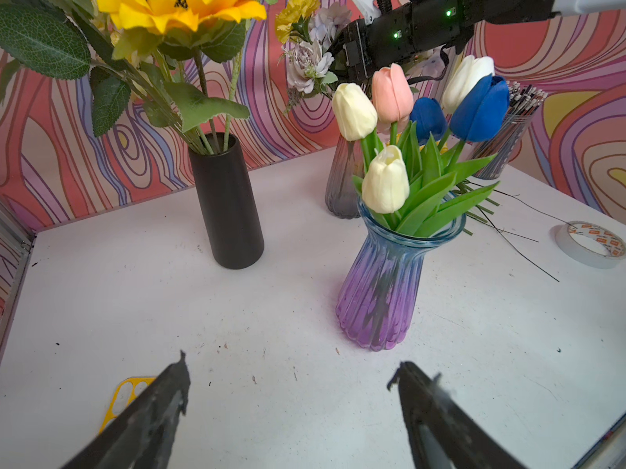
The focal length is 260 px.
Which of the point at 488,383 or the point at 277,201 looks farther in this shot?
the point at 277,201

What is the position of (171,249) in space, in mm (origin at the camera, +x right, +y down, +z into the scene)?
(-280, 28, 495)

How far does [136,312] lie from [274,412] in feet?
0.875

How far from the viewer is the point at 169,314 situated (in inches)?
15.96

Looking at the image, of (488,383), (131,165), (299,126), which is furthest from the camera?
(299,126)

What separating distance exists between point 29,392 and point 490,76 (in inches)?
23.67

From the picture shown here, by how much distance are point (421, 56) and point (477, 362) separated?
1.301 ft

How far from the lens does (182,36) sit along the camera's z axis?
0.125 m

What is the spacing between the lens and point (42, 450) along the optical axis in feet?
0.933

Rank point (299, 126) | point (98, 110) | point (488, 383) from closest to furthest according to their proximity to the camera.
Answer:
point (98, 110), point (488, 383), point (299, 126)

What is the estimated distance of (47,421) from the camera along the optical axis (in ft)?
0.993

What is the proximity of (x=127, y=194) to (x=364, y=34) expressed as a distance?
58.9cm

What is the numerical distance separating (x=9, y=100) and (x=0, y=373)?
0.419 meters

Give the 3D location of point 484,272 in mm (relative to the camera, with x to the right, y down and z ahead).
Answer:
(297, 63, 491)

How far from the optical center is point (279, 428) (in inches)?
12.50

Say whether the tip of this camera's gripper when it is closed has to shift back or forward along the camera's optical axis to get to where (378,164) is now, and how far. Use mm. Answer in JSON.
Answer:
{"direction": "forward", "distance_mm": 87}

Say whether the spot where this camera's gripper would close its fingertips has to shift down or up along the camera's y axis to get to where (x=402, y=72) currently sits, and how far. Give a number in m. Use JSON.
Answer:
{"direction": "up", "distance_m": 0.179}

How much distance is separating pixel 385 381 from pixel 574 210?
0.573 meters

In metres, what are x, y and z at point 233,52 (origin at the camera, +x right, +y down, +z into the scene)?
(-0.061, -0.129, 0.192)

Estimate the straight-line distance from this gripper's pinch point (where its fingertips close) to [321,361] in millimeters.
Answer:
302

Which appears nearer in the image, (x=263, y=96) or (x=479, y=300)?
(x=479, y=300)

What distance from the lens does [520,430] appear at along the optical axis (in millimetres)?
335

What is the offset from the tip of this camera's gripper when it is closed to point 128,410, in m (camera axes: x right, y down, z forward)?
(-0.043, -0.003, -0.027)

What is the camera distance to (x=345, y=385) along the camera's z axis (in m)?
0.354

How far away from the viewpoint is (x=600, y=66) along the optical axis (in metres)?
0.589

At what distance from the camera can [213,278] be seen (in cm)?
45.5

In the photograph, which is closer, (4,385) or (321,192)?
(4,385)
